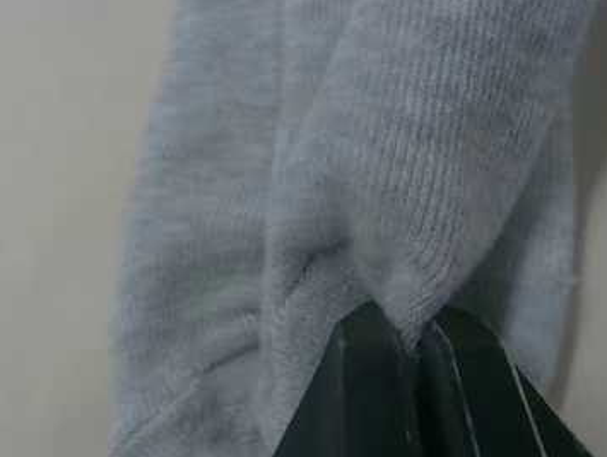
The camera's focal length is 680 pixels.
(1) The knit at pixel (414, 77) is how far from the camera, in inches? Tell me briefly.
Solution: About 3.4 in from the camera.
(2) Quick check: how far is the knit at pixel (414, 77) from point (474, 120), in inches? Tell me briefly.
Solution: The distance is about 0.4 in.
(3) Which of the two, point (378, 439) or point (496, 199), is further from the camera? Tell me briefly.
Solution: Point (496, 199) sits farther back.
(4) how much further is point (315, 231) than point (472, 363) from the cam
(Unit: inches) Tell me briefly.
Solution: Something like 0.9 in.
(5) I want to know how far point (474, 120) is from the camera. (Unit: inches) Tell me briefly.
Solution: Somewhere near 3.4 in.
